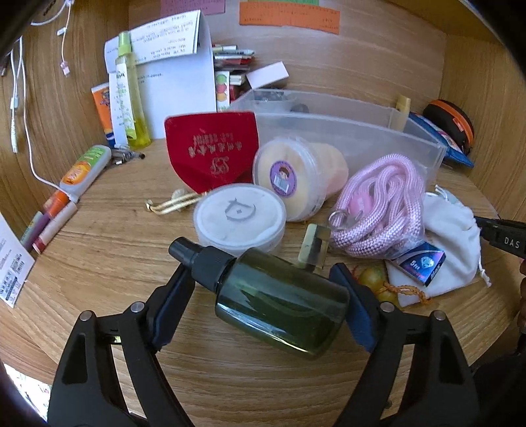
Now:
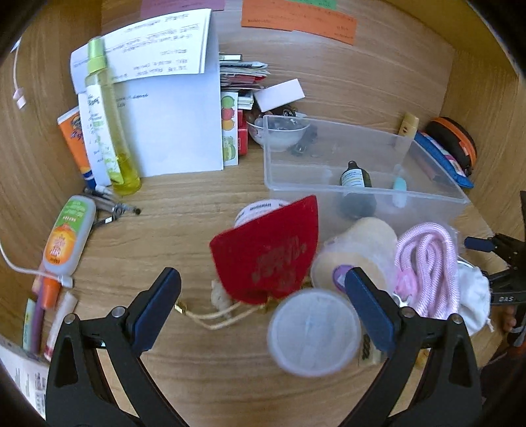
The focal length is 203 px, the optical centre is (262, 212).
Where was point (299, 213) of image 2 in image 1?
[236, 119]
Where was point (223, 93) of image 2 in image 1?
[217, 72]
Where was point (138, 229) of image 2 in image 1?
[139, 166]
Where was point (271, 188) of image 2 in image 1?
hidden
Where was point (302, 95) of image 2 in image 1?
[287, 75]
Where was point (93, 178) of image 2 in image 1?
[113, 138]
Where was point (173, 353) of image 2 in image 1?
[128, 238]
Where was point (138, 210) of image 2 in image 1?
[143, 155]
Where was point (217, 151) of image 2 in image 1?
hidden
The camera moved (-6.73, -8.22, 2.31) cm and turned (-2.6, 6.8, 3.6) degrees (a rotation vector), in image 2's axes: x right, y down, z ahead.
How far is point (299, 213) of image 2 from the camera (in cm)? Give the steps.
In image 1: (236, 119)
Lens distortion: too large to triangulate
Depth by eye ~ 12.1 cm
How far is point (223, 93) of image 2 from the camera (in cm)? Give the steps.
In image 1: (217, 72)
Lens distortion: too large to triangulate
Depth by eye ~ 21.9 cm
